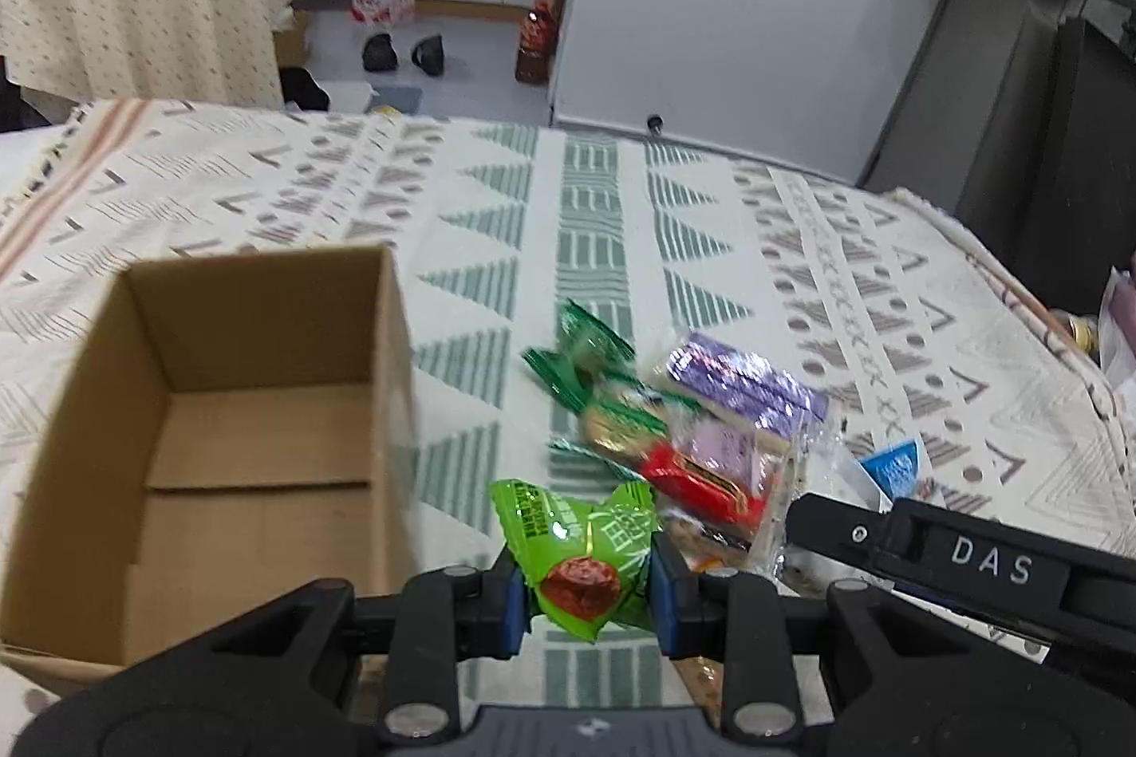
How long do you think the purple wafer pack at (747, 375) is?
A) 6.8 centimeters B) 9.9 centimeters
B)
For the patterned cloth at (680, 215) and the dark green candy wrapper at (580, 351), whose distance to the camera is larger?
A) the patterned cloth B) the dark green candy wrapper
A)
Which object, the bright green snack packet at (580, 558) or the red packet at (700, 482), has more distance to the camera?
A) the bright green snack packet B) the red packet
B)
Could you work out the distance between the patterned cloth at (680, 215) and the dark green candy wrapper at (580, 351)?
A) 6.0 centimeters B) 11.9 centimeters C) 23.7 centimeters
C)
